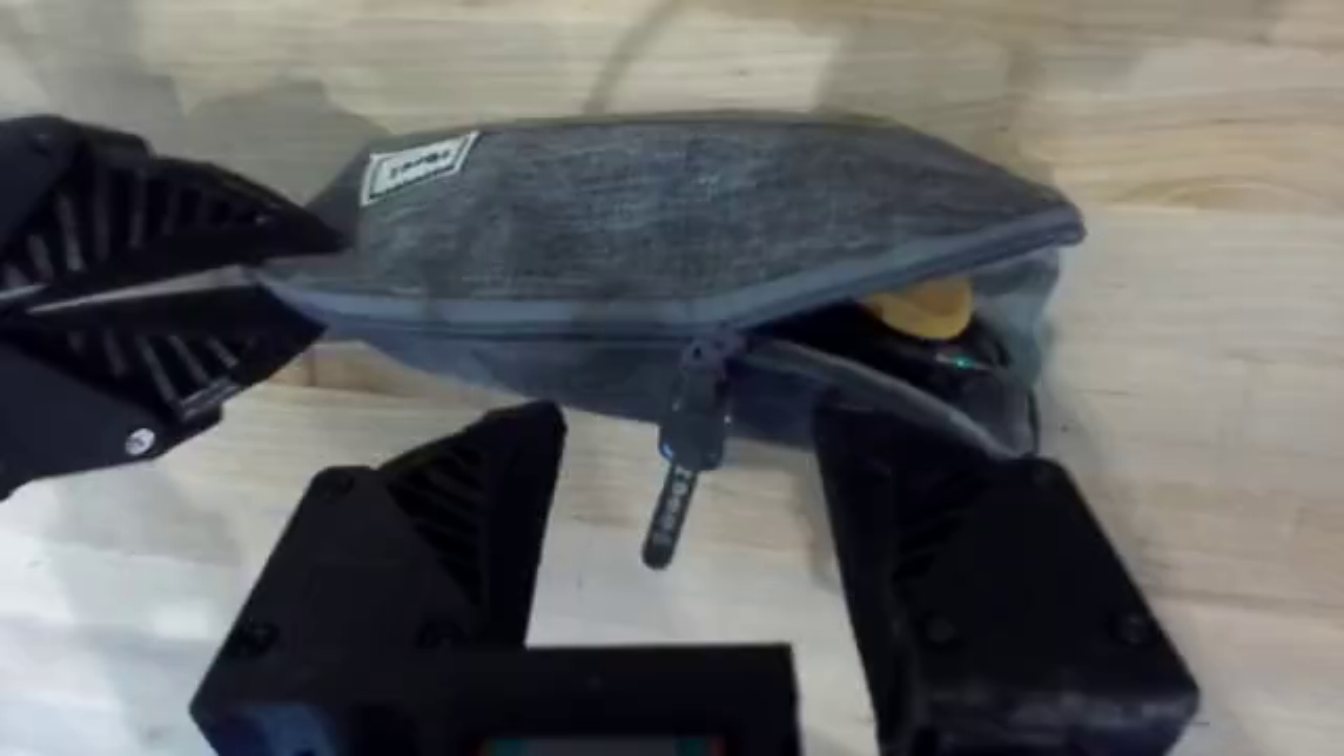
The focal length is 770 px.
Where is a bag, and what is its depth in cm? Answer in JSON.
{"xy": [622, 269], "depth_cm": 19.0}
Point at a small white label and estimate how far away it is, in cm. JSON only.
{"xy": [431, 160], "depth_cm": 22.5}
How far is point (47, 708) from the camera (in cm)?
39.4
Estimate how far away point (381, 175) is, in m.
0.231
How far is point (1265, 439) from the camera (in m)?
0.251
